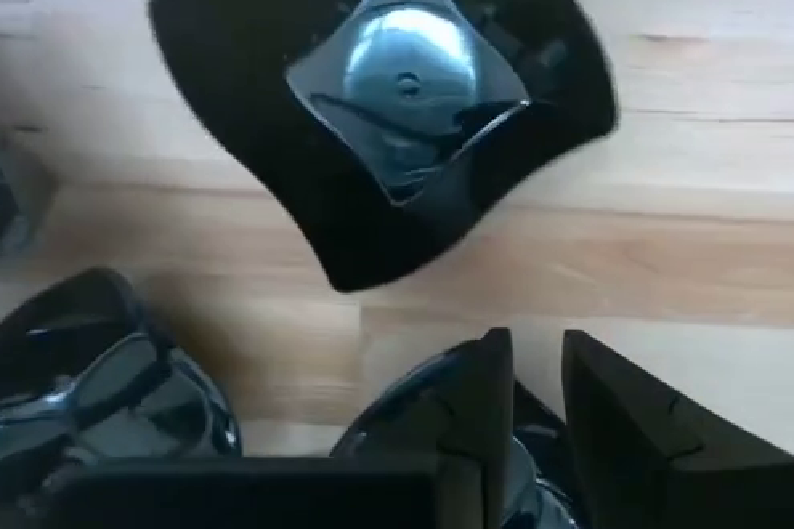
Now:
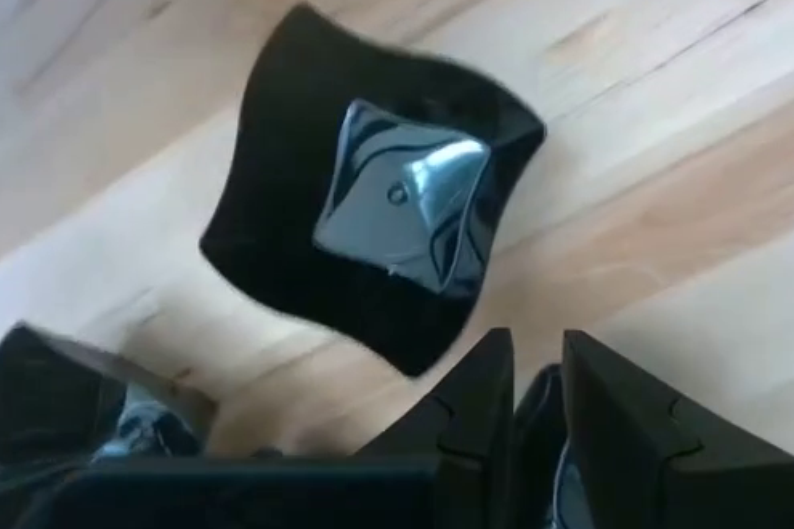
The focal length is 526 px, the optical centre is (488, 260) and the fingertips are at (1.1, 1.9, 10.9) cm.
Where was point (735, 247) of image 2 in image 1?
[681, 314]
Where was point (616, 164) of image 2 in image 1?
[630, 183]
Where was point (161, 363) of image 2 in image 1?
out of view
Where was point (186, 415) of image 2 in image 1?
[17, 186]
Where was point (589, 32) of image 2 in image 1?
[682, 46]
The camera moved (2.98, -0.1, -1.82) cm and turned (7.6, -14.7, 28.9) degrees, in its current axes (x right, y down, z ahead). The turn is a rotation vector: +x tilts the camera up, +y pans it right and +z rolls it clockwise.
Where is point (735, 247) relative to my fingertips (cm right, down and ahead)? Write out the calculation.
Same point in image 1: (681, 314)
Lens distortion: small
With the camera's turn undone = (681, 314) rotated by (-7.6, 14.7, -28.9) degrees = (873, 242)
Shift in x = 873 − 735 = 138 px
Pixels from centre = 873 − 488 = 385 px
Depth = (focal length × move right − pixels from centre × move ahead) ÷ shift = (526 × 2.98 − 385 × (-1.82)) ÷ 138 = (1567.48 − (-700.7)) ÷ 138 = 2268.18 ÷ 138 = 16.4 cm
Right of the camera = (x − centre x) × depth ÷ focal length = (735 − 488) × 16.4 ÷ 526 = 7.7 cm
Down from the camera = (y − centre y) × depth ÷ focal length = (247 − 260) × 16.4 ÷ 526 = -0.4 cm
Offset = (right, down, depth) − fingertips = (7.7, -0.4, 16.4) − (1.1, 1.9, 10.9) = (6.6, -2.3, 5.5) cm
Between the fingers? no
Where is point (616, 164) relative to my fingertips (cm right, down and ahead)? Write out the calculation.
Same point in image 1: (630, 183)
Lens distortion: small
With the camera's turn undone = (630, 183) rotated by (-7.6, 14.7, -28.9) degrees = (734, 148)
Shift in x = 734 − 616 = 118 px
Pixels from centre = 734 − 488 = 246 px
Depth = (focal length × move right − pixels from centre × move ahead) ÷ shift = (526 × 2.98 − 246 × (-1.82)) ÷ 118 = (1567.48 − (-447.72)) ÷ 118 = 2015.2 ÷ 118 = 17.1 cm
Right of the camera = (x − centre x) × depth ÷ focal length = (616 − 488) × 17.1 ÷ 526 = 4.2 cm
Down from the camera = (y − centre y) × depth ÷ focal length = (164 − 260) × 17.1 ÷ 526 = -3.1 cm
Offset = (right, down, depth) − fingertips = (4.2, -3.1, 17.1) − (1.1, 1.9, 10.9) = (3.1, -5.0, 6.2) cm
Between the fingers? no
